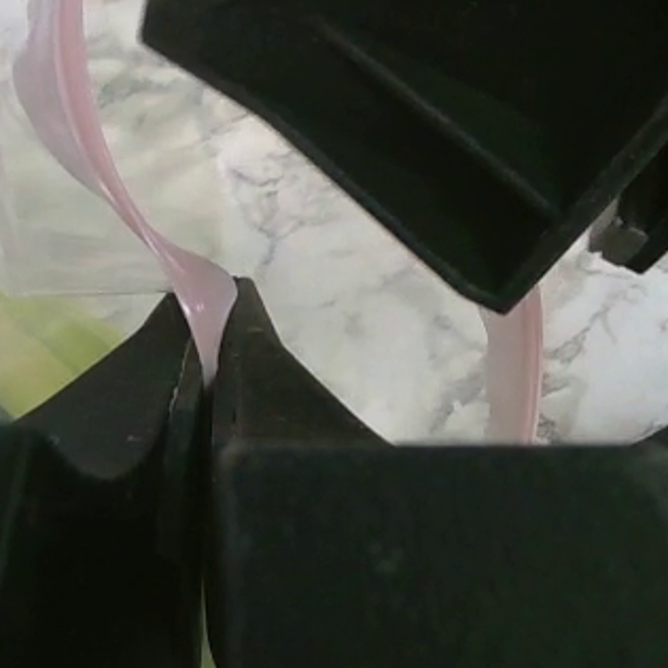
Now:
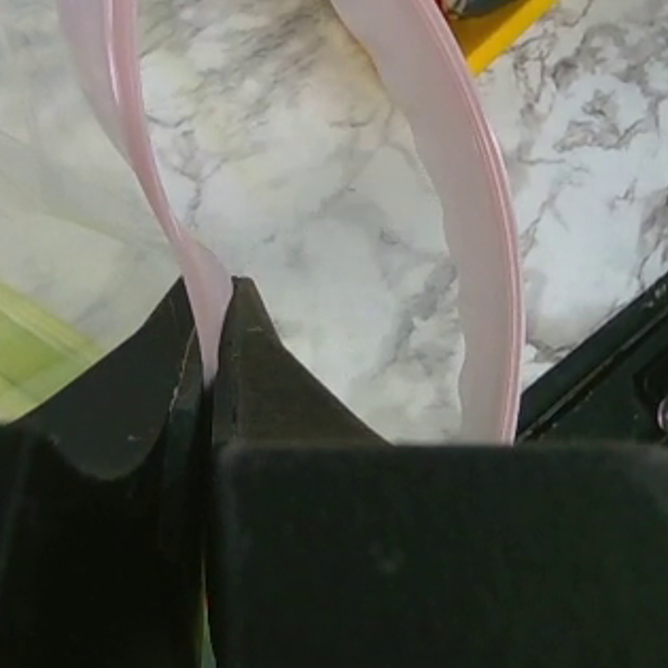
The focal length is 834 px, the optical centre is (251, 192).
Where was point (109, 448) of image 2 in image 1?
on the gripper
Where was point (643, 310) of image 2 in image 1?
out of view
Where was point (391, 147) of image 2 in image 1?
hidden
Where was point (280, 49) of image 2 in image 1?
hidden
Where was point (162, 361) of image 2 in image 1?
on the gripper
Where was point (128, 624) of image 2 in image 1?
on the gripper
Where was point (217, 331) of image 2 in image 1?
on the gripper
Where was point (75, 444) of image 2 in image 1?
on the gripper
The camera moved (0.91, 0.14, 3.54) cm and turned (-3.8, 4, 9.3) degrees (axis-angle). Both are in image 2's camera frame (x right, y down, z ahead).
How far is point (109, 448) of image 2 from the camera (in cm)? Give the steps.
Same point in image 1: it moves with the camera, so can't triangulate
Estimated depth ~ 7.3 cm
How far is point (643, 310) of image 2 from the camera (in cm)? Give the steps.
Same point in image 1: out of view, so can't triangulate
Estimated depth ~ 55.4 cm
